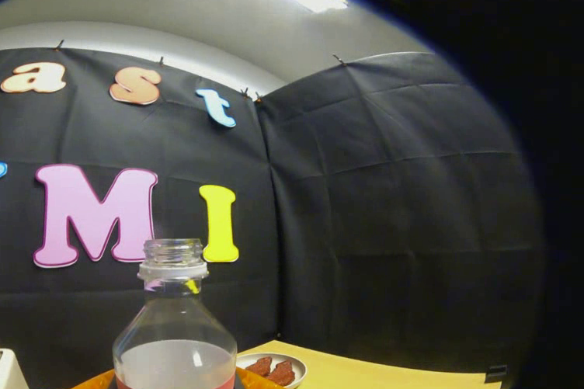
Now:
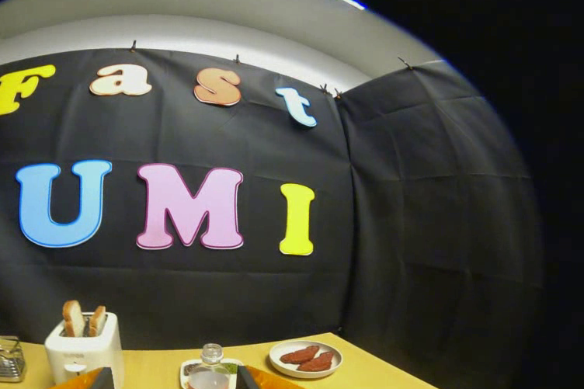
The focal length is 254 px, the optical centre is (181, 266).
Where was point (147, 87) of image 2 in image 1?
[61, 84]
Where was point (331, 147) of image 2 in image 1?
[250, 148]
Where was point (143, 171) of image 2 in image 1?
[42, 173]
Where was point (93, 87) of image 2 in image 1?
[4, 84]
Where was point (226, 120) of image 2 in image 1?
[141, 119]
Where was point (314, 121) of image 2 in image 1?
[233, 122]
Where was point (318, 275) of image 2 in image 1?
[246, 282]
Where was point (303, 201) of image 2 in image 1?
[224, 203]
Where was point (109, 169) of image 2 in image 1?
[3, 172]
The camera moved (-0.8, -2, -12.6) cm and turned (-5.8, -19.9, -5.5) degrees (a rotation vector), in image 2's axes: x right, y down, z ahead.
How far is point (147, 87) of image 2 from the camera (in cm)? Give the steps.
In image 1: (61, 84)
Lens distortion: too large to triangulate
Depth ≈ 66.5 cm
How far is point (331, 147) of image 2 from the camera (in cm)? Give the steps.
In image 1: (250, 148)
Lens distortion: too large to triangulate
Depth ≈ 86.4 cm
